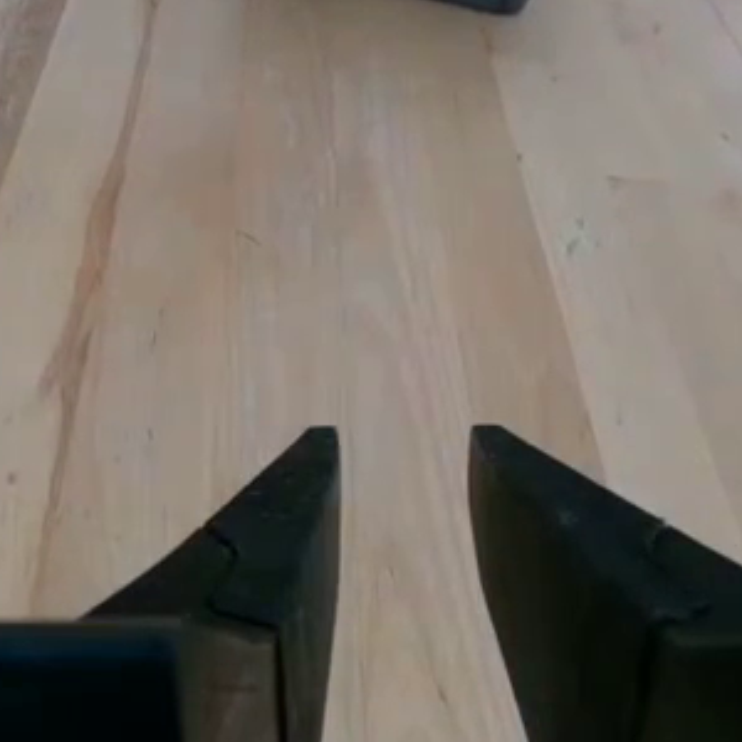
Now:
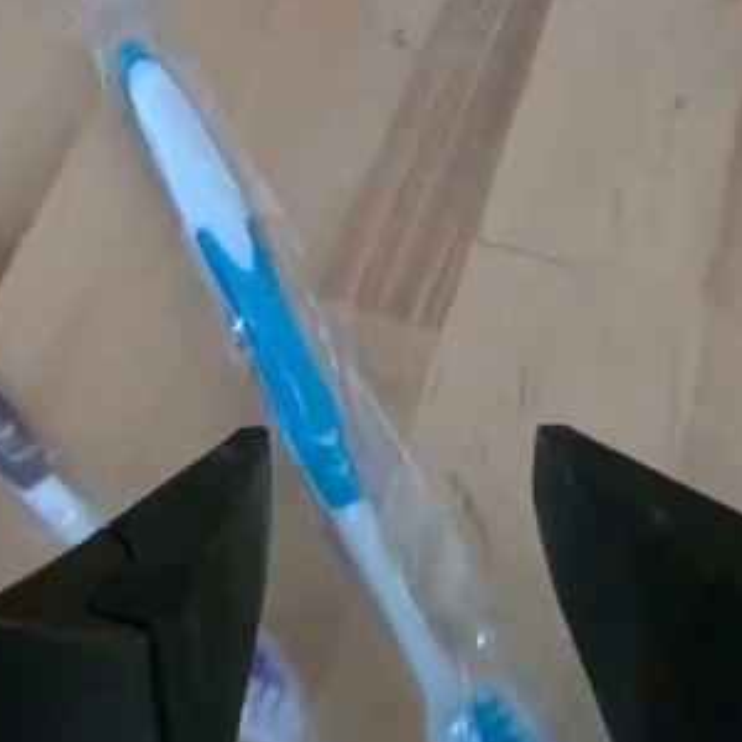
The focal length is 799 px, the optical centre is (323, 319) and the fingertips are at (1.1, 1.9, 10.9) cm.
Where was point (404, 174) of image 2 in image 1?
out of view
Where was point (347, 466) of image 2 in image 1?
out of view
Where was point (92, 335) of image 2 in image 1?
out of view
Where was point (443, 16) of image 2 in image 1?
out of view
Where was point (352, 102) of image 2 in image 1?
out of view
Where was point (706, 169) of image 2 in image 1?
[29, 522]
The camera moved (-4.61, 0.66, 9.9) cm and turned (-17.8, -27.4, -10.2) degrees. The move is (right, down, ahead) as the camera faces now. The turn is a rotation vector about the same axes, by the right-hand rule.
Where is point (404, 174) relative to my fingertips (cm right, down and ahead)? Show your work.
In image 1: out of view, so can't triangulate
Estimated depth: about 16.9 cm
Right of the camera = (x - centre x) * depth / focal length = (404 - 323) * 16.9 / 799 = 1.7 cm
Down from the camera = (y - centre y) * depth / focal length = (174 - 319) * 16.9 / 799 = -3.1 cm
From the fingertips = (right, down, depth) - fingertips = (1.7, -3.1, 16.9) - (1.1, 1.9, 10.9) = (0.6, -5.0, 6.0) cm
Would closing now pinch that exact spot? no
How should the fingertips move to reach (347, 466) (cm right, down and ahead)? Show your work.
In image 1: out of view, so can't triangulate
Estimated depth: about 14.4 cm
Right of the camera = (x - centre x) * depth / focal length = (347 - 323) * 14.4 / 799 = 0.4 cm
Down from the camera = (y - centre y) * depth / focal length = (466 - 319) * 14.4 / 799 = 2.6 cm
From the fingertips = (right, down, depth) - fingertips = (0.4, 2.6, 14.4) - (1.1, 1.9, 10.9) = (-0.7, 0.7, 3.5) cm
Would closing now pinch that exact spot? no
